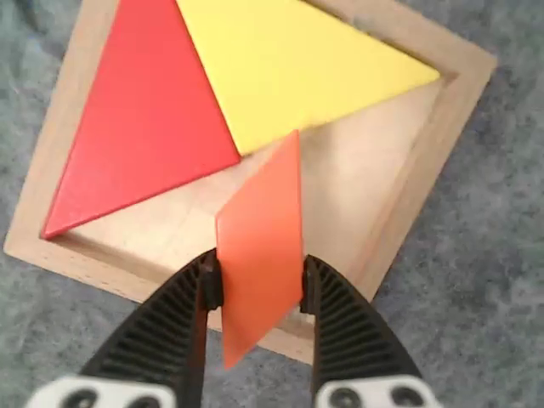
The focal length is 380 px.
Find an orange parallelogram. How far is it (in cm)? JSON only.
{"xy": [259, 246], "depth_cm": 11.7}
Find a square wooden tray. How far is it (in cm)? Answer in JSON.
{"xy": [442, 127], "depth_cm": 12.7}
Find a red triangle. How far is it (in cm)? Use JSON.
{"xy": [140, 119], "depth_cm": 12.0}
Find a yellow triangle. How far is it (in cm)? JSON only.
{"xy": [289, 59], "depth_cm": 12.0}
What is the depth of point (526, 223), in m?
0.144
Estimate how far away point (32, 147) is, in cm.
12.8
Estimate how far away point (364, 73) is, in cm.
12.2
